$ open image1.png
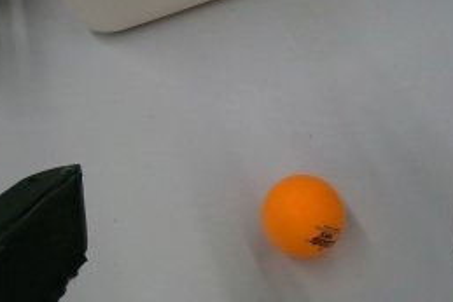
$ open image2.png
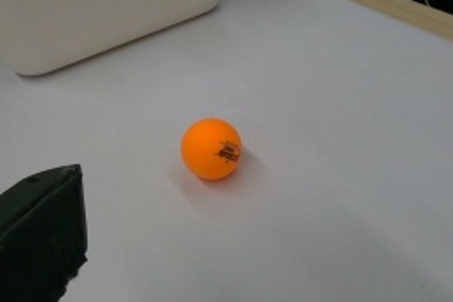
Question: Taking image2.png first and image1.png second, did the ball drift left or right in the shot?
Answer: Right.

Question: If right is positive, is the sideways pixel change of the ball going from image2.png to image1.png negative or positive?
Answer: Positive.

